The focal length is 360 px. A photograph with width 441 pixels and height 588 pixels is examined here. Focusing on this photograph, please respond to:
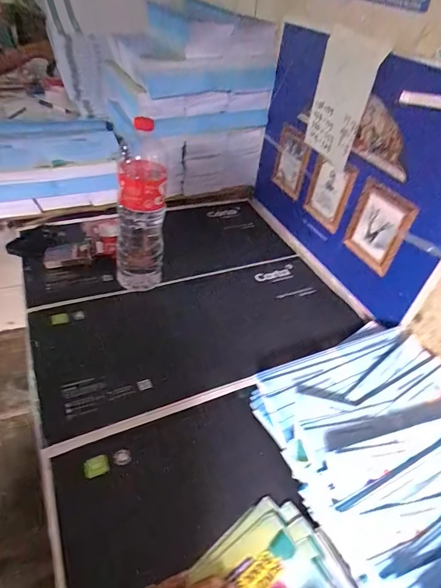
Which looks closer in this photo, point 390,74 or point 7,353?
point 390,74

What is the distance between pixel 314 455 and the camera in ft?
1.495

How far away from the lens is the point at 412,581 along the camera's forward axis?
0.365 metres

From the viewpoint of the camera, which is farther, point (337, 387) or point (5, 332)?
point (5, 332)

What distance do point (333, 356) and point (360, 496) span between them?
0.709 ft

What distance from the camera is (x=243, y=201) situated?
1.027 meters

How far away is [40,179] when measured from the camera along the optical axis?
78.1 centimetres

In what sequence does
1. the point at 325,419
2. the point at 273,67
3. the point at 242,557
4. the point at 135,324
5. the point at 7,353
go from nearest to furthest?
the point at 242,557 → the point at 325,419 → the point at 135,324 → the point at 273,67 → the point at 7,353

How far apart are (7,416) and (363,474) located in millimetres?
1328

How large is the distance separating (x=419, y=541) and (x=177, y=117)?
2.804 feet

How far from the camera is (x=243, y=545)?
41.6cm

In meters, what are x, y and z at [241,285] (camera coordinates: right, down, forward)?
(0.046, -0.018, 0.779)

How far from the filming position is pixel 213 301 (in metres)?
0.763

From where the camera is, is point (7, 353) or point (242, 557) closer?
point (242, 557)

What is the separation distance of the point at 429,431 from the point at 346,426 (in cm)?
10.8

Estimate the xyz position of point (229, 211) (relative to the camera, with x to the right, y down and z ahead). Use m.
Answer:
(0.024, -0.226, 1.002)

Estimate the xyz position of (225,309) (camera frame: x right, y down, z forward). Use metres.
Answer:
(0.011, 0.032, 0.765)

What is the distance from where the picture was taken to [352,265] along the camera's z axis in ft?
2.507

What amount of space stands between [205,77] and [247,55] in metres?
0.121

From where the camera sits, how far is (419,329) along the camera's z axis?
0.641 metres

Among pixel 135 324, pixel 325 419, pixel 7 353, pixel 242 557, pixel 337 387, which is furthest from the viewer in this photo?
pixel 7 353

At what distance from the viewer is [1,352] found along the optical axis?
157.4 centimetres

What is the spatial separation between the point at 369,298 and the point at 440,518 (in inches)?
15.78
